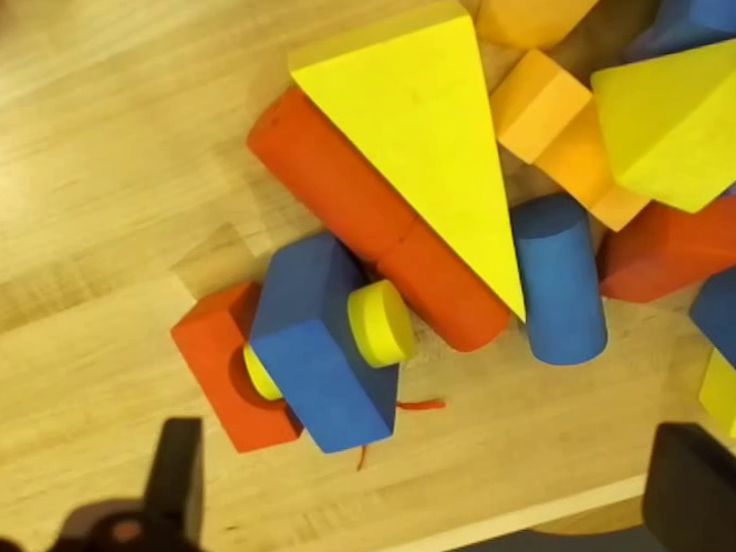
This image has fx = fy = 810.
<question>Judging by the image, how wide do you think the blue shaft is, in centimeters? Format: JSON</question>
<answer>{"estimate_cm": 3.4}</answer>
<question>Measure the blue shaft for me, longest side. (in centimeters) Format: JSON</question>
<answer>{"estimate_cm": 8.4}</answer>
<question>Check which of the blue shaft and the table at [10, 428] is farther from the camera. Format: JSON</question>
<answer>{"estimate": "table"}</answer>
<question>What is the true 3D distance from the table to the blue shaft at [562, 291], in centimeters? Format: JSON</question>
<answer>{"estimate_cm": 31.7}</answer>
